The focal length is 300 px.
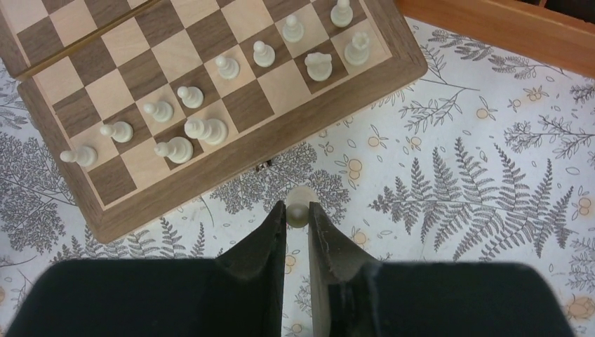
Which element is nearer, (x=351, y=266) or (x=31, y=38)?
(x=351, y=266)

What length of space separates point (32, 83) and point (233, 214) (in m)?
0.19

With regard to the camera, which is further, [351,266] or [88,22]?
[88,22]

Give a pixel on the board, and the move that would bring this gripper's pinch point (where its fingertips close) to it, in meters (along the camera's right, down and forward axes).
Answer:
(242,105), offset (-0.043, -0.068, 0.078)

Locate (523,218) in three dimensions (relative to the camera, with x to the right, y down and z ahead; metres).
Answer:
(0.179, 0.037, 0.240)

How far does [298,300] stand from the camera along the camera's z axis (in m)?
0.26

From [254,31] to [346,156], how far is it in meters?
0.12

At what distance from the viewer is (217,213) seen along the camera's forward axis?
0.845ft

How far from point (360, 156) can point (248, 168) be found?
0.297ft

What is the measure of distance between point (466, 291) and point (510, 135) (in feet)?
0.85

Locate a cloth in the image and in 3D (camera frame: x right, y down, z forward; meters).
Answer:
[491,175], at (0.153, 0.003, 0.241)

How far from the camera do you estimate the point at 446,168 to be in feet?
0.80

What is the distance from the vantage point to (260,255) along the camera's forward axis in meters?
0.08

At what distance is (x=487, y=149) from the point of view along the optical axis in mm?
241

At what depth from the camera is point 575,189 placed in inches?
9.33

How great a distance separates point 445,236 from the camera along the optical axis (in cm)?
24.5

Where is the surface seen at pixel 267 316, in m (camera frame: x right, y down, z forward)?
(-0.007, 0.030, 0.062)

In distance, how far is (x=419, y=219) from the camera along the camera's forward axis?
0.25 m

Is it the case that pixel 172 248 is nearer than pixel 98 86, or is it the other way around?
pixel 98 86
